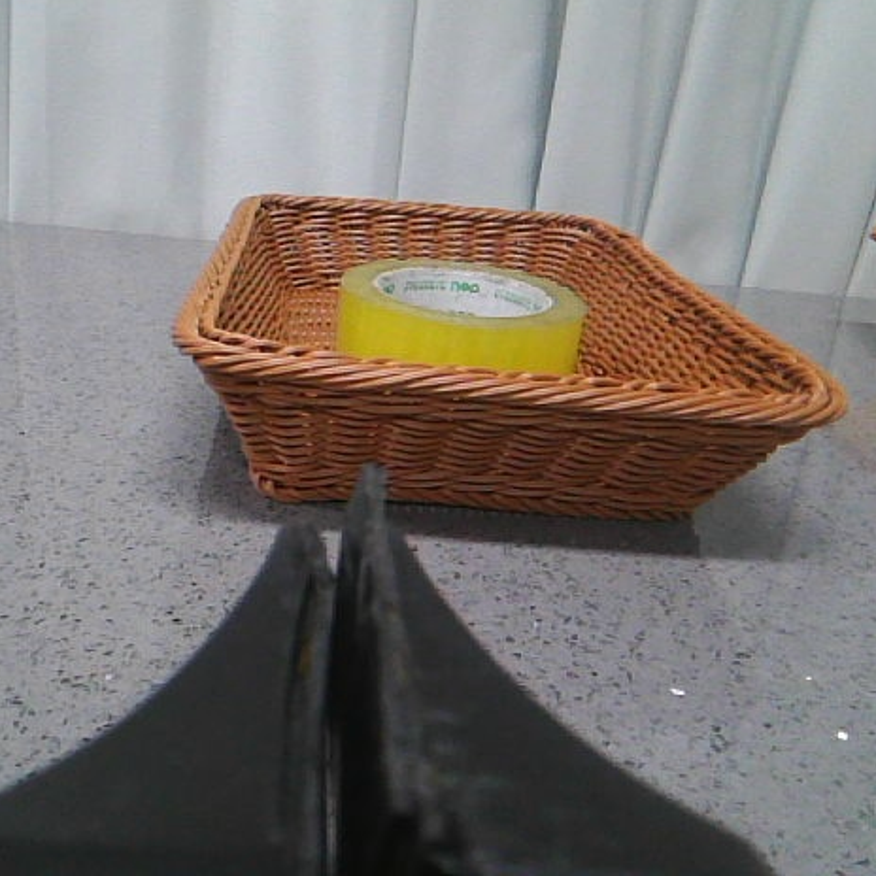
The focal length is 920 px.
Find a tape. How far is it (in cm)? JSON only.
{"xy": [420, 310], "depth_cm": 38.5}
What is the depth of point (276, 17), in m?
0.722
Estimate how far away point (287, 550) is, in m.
0.109
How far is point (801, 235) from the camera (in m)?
0.791
